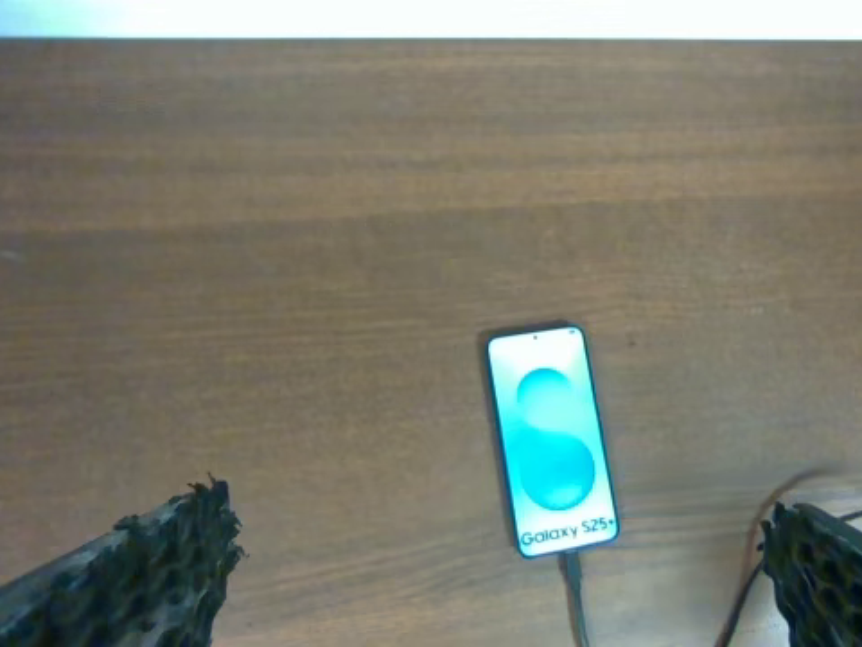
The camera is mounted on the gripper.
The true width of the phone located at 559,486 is 0.08 m.
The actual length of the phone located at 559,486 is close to 0.16 m.
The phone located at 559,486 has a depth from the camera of 0.42 m.
